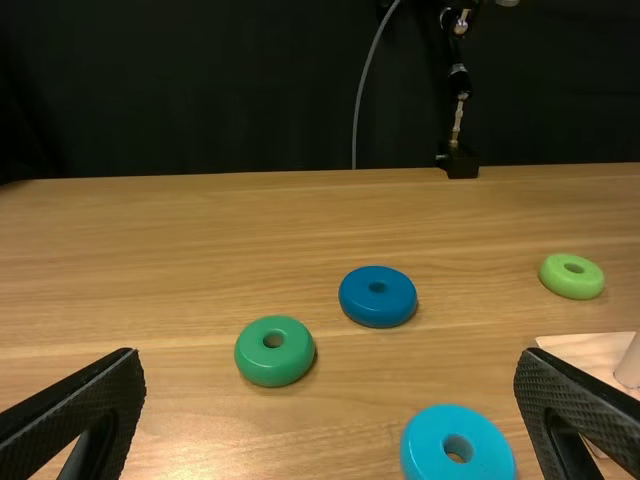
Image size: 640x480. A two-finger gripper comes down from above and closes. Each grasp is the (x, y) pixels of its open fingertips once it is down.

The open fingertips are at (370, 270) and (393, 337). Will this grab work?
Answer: Yes

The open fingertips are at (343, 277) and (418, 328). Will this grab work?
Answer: Yes

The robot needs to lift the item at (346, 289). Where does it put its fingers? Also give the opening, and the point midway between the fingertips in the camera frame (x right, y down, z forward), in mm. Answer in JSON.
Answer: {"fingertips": [[328, 294], [427, 306]], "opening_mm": 86, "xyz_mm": [47, 55, 344]}

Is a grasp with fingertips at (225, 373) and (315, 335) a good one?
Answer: Yes

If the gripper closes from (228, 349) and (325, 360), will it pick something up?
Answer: Yes

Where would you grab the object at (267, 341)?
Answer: [[220, 362], [327, 349]]

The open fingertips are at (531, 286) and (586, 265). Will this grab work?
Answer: Yes

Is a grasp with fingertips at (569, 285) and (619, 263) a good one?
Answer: No

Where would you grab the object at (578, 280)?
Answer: [[527, 266], [614, 297]]

